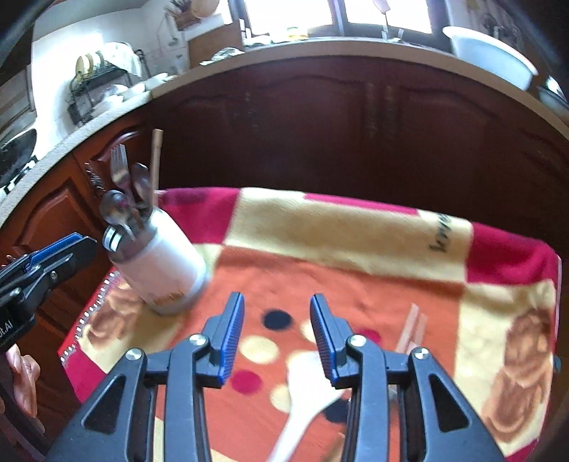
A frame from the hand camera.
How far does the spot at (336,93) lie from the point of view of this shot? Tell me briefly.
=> The spot at (336,93) has a depth from the camera of 45.7 centimeters.
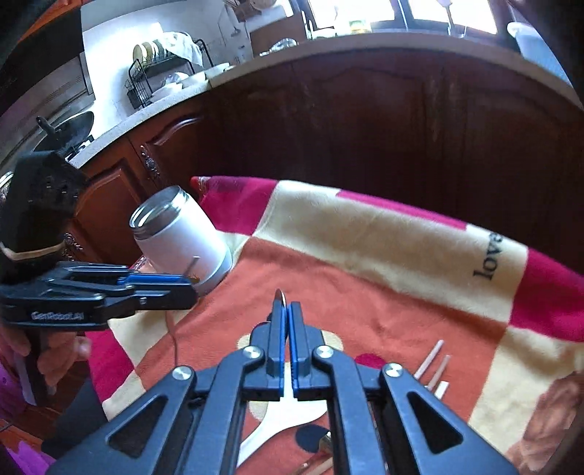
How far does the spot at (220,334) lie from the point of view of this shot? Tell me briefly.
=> The spot at (220,334) has a depth from the camera of 23.9 centimeters.
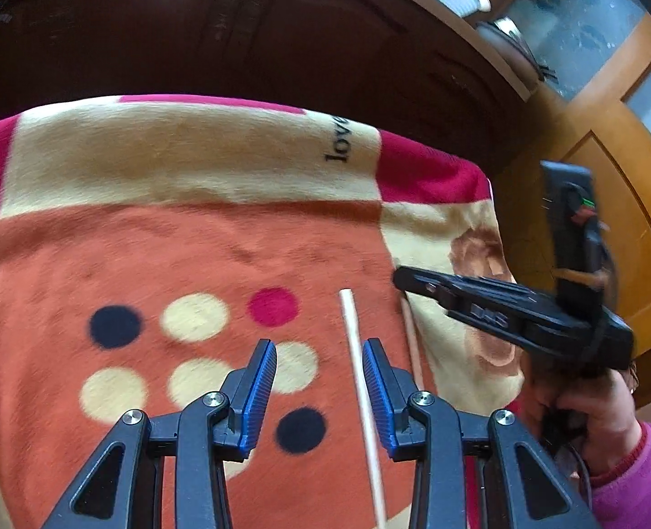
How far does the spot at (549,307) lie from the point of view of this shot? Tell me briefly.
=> The spot at (549,307) has a depth from the camera of 10.9 centimeters.
